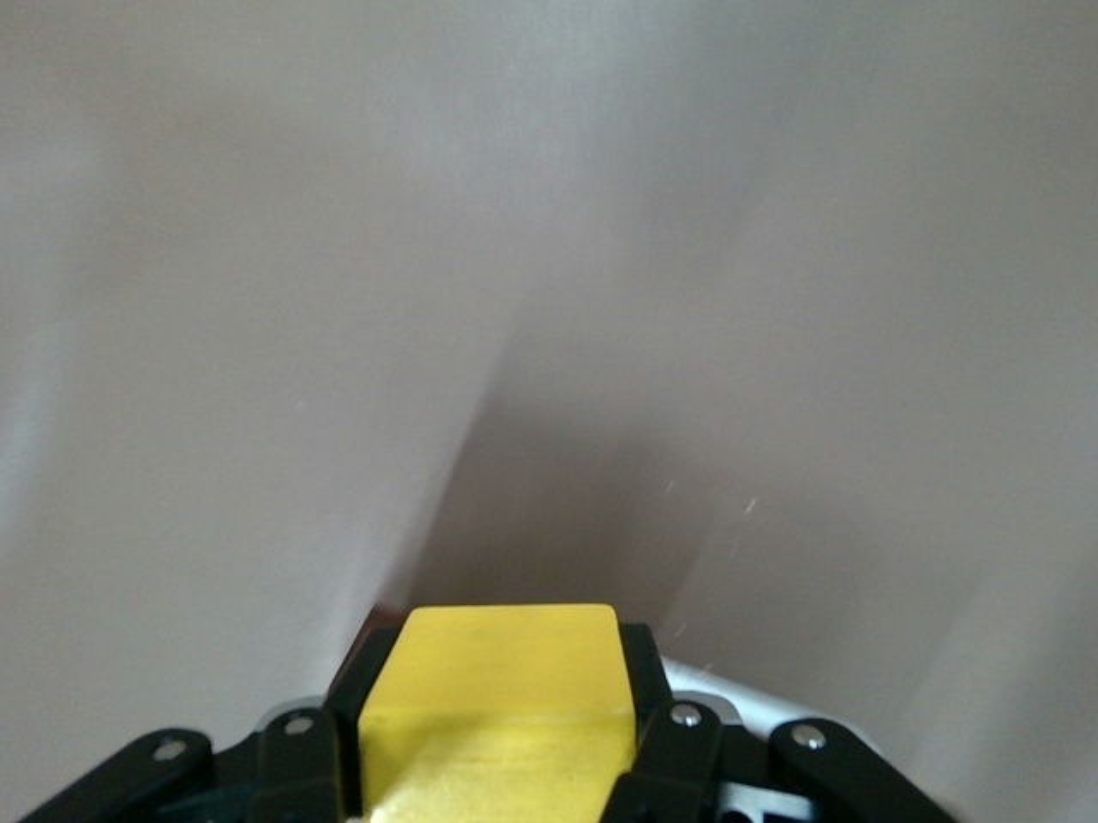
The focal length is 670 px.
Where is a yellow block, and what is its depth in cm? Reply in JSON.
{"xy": [498, 715], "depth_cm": 10.9}
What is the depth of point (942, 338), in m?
0.409
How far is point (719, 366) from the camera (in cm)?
40.9
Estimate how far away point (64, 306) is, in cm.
39.1
